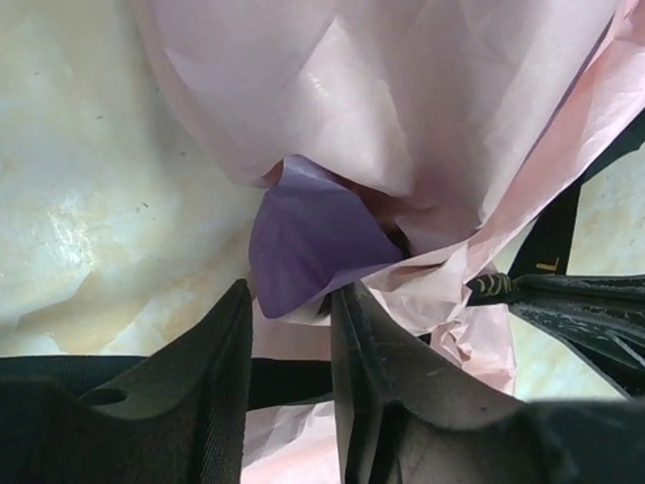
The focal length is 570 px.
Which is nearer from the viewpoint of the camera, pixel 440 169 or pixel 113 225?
pixel 440 169

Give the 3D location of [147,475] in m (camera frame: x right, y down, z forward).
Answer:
(-0.016, 0.021, 0.052)

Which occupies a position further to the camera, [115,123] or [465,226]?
[115,123]

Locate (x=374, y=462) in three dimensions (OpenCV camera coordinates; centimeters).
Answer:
(0.7, 3.0, 7.8)

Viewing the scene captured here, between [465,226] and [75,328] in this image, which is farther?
[75,328]

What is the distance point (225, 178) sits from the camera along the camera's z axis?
0.193 metres

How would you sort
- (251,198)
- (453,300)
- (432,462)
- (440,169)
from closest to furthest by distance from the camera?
(432,462) < (440,169) < (453,300) < (251,198)

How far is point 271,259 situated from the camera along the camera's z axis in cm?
13.4

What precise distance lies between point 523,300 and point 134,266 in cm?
14.1

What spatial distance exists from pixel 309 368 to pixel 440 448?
0.102 metres

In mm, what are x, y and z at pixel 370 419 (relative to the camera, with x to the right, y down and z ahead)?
(7, 24, 80)

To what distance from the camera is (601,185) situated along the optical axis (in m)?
0.303

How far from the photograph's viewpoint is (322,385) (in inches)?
5.95

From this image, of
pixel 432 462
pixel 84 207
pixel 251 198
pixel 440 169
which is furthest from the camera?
pixel 251 198

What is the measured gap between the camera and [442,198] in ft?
0.394

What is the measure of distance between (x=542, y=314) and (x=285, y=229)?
0.136m

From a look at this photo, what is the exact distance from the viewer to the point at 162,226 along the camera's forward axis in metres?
0.189

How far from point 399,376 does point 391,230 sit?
0.160 ft

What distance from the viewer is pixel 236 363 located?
0.104 metres

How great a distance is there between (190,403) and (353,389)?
0.117 ft

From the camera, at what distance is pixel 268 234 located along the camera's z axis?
0.132 meters

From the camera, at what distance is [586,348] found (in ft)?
0.784

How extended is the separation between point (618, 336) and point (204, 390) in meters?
0.186
